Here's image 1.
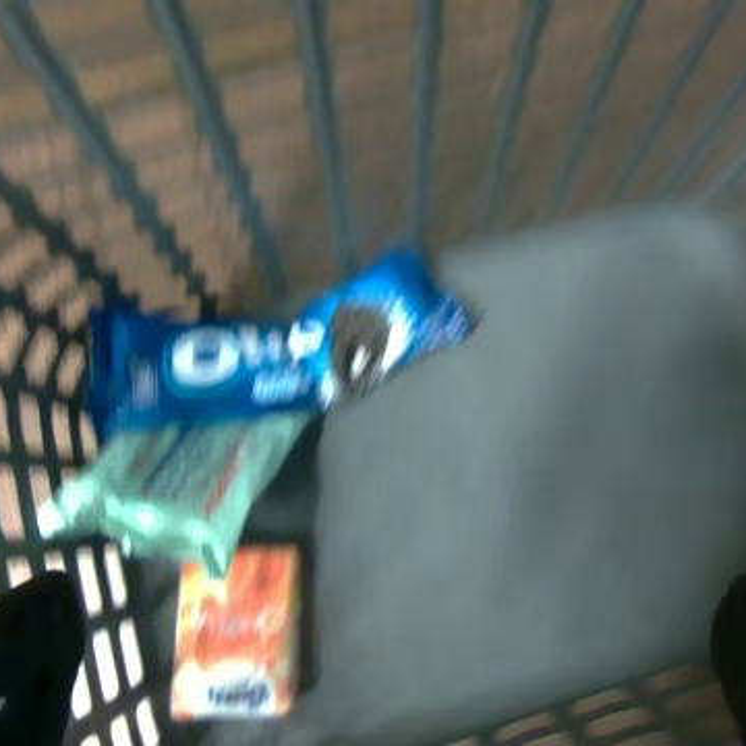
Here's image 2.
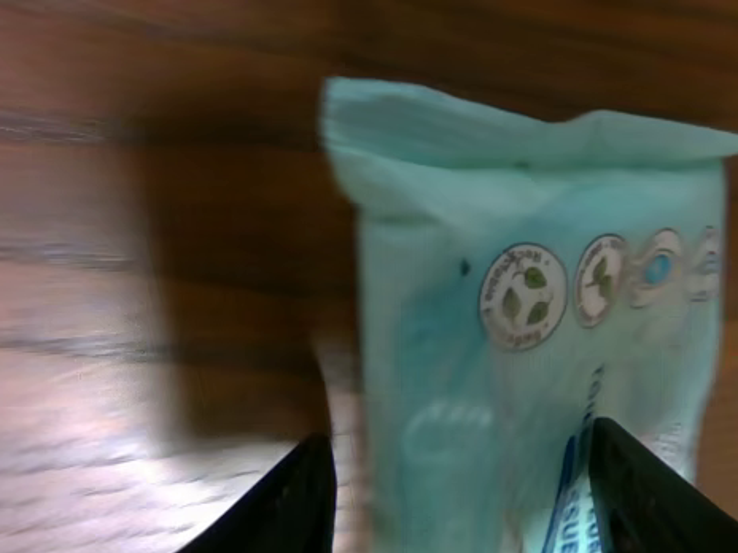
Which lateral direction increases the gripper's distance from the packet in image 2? left
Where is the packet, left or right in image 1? left
